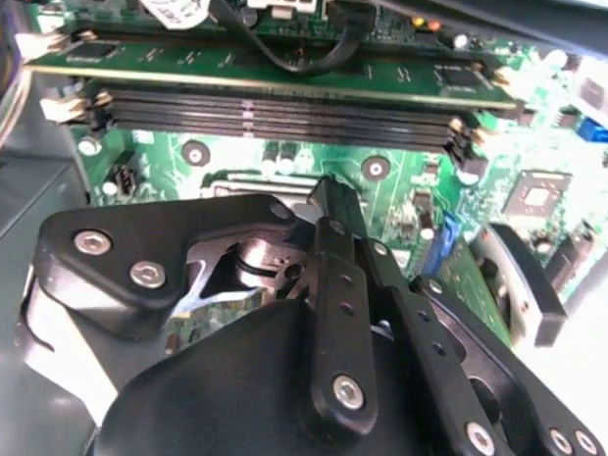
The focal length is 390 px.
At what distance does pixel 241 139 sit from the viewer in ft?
0.517

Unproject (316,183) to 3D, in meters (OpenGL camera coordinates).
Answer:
(0.005, 0.019, -0.166)

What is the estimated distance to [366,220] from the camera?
0.598 ft

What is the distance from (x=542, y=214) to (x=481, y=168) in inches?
2.41

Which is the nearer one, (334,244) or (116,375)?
(116,375)

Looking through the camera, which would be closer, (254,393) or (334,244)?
(254,393)

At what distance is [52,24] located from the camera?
13.1 centimetres

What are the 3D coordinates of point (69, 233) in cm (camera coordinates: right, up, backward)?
(-4.3, -0.1, -7.1)

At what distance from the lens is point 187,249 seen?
0.272 feet

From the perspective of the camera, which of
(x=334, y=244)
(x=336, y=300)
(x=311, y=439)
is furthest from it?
(x=334, y=244)

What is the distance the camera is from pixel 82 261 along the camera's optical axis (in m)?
0.067

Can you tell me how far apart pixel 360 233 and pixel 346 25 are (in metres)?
0.065

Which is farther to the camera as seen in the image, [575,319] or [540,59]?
[575,319]

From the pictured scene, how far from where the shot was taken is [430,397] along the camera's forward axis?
7.1 cm

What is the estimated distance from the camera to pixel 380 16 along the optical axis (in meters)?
0.126

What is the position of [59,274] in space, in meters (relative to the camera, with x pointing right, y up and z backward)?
(-0.042, -0.008, -0.066)

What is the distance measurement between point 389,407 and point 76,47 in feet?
0.426

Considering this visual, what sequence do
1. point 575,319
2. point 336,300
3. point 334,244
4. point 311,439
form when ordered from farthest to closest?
point 575,319, point 334,244, point 336,300, point 311,439

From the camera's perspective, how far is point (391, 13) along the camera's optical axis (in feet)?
0.409

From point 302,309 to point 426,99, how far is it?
0.067 meters

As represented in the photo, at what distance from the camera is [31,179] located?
16.3 cm

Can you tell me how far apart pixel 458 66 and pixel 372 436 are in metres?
0.115

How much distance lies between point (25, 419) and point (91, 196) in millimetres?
98
